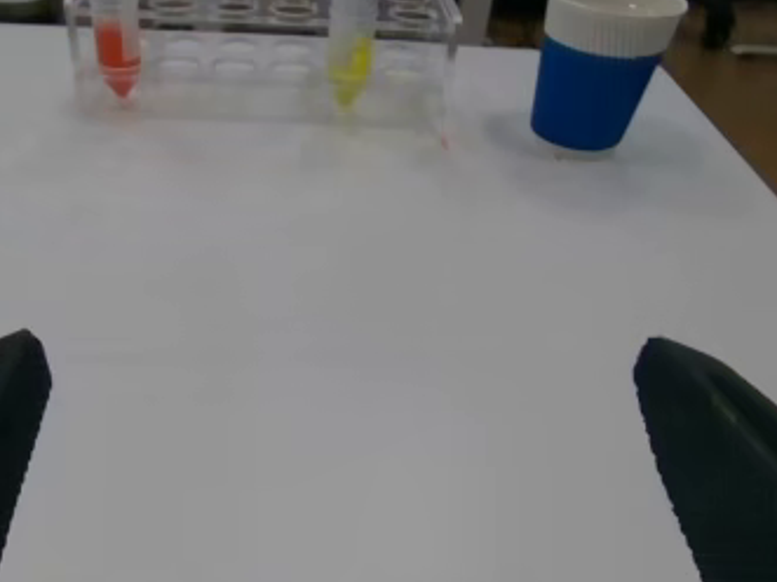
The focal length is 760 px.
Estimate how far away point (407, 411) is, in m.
0.317
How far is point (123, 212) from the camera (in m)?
0.421
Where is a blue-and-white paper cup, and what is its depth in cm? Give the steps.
Location: (611, 12)
Opposite edges: (544, 55), (653, 72)
Size in pixels = √((653 − 544)² + (72 − 55)²) = 110 px
Real size ≈ 6.3 cm
Depth = focal length × real size / size in pixels = 760 × 6.3 / 110 = 43.5 cm
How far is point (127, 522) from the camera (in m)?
0.272
